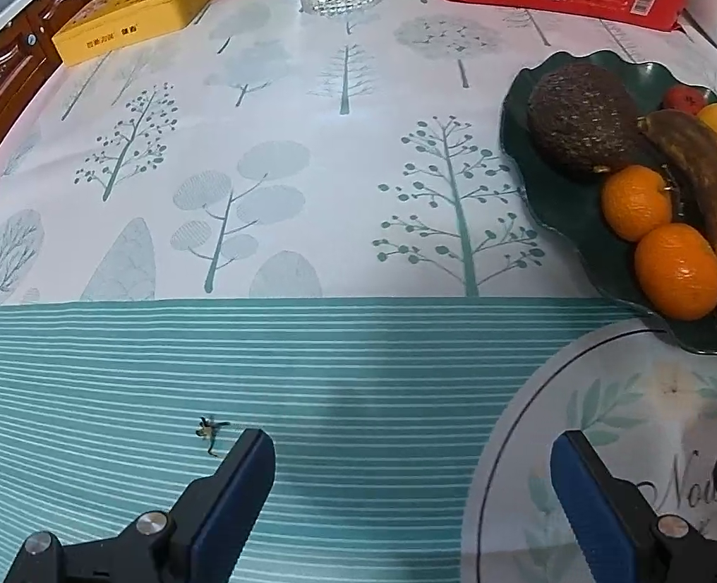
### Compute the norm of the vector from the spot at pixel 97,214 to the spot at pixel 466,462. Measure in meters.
0.264 meters

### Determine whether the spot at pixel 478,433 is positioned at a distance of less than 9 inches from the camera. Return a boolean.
True

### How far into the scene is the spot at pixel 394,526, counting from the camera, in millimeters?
151 millimeters

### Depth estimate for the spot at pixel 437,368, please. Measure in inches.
7.1 inches

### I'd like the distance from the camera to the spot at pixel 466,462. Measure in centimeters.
16.0 centimeters

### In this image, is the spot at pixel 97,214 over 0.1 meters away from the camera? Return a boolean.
True

